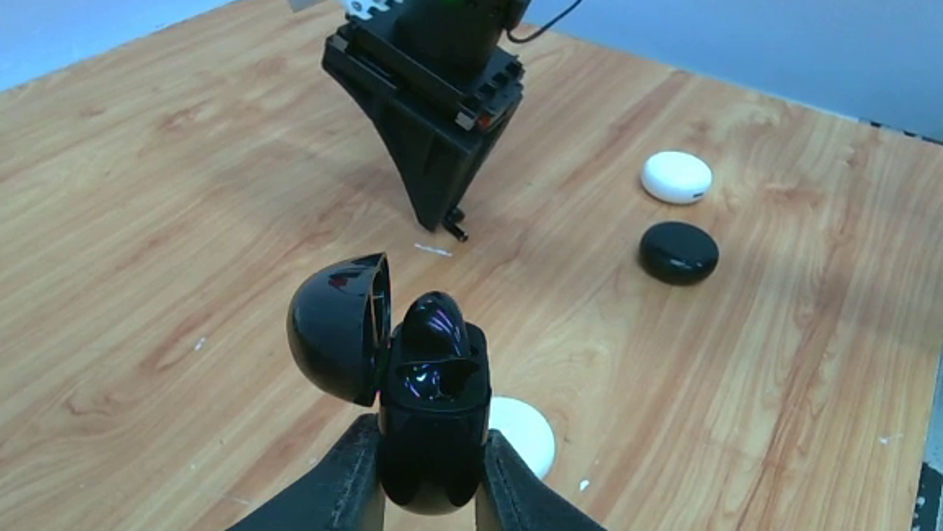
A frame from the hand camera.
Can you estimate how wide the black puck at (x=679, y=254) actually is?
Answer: I'd put it at 4.8 cm.
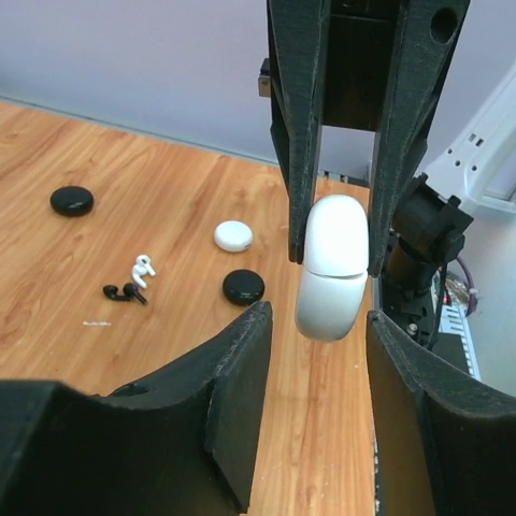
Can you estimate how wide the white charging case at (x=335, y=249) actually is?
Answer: I'd put it at 1.9 cm.
